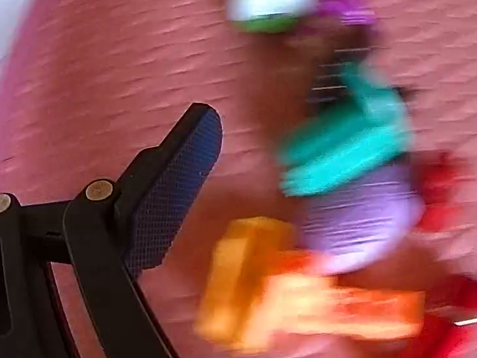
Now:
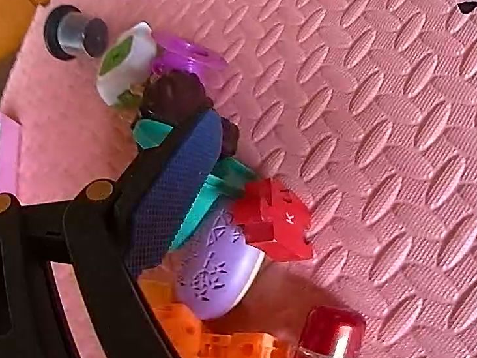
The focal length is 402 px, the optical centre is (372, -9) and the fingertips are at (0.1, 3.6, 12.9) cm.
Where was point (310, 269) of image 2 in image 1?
[441, 242]
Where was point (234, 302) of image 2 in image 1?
[370, 259]
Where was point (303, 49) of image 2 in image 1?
[453, 54]
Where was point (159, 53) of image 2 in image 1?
out of view
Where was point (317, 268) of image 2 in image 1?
[449, 242]
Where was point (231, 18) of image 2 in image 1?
out of view
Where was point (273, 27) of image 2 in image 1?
[428, 23]
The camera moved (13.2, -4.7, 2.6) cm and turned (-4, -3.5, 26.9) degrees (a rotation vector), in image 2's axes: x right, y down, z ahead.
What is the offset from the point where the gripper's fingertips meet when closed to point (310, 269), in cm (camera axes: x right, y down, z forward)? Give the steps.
Match in image 1: (441, 242)
Lens distortion: too large to triangulate
Depth ~ 16.1 cm
Right of the camera ~ -3.1 cm
Down from the camera ~ 13.6 cm
From the fingertips = (right, down, depth) - fingertips = (-3.1, 13.6, 16.1) - (0.1, 3.6, 12.9) = (-3.2, 10.0, 3.2) cm
If I closed now, would that point be between the fingertips? no
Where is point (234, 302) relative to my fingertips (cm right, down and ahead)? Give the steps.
Match in image 1: (370, 259)
Lens distortion: too large to triangulate
Depth ~ 14.1 cm
Right of the camera ~ -6.6 cm
Down from the camera ~ 14.9 cm
From the fingertips = (right, down, depth) - fingertips = (-6.6, 14.9, 14.1) - (0.1, 3.6, 12.9) = (-6.7, 11.3, 1.2) cm
If I closed now, would that point be between the fingertips? no
